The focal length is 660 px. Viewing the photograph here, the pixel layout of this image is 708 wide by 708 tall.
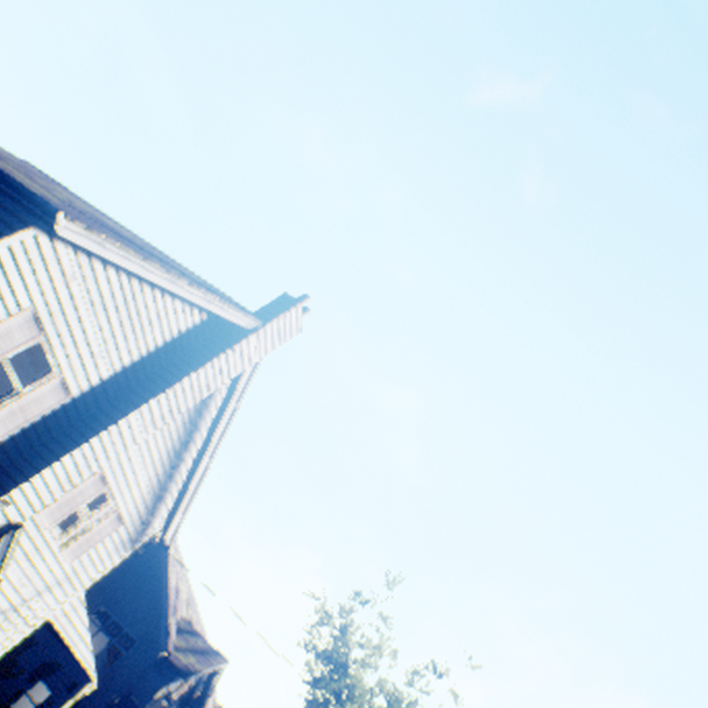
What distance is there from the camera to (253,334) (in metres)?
17.0

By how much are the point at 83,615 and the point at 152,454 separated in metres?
5.32

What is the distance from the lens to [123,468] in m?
16.6

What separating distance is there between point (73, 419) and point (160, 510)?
509 centimetres

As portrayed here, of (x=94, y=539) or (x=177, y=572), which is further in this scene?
(x=177, y=572)

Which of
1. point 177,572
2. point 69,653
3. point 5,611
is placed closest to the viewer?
point 5,611

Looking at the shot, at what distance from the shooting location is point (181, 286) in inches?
572

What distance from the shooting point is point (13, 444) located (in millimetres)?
13706

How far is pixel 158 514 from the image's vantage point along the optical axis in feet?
61.4

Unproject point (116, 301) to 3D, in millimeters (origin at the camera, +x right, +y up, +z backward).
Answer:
(-4697, 953, -13959)

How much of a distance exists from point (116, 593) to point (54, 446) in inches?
862

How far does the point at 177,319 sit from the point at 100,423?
9.20 feet

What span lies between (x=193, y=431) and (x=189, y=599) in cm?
2523

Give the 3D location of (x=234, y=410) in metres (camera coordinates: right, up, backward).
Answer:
(-3.15, -1.66, -18.19)

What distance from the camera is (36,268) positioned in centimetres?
1225

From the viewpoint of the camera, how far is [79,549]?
16.8 meters

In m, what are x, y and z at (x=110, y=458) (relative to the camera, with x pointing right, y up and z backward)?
(-5.36, -2.43, -15.16)

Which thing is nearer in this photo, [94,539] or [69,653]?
[94,539]

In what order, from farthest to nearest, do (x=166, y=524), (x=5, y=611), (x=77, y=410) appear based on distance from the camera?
(x=166, y=524) → (x=5, y=611) → (x=77, y=410)

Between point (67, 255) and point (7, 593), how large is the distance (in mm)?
8401

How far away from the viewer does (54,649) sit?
21383 millimetres

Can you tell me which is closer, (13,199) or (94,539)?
(13,199)

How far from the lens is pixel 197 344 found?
16.5 m
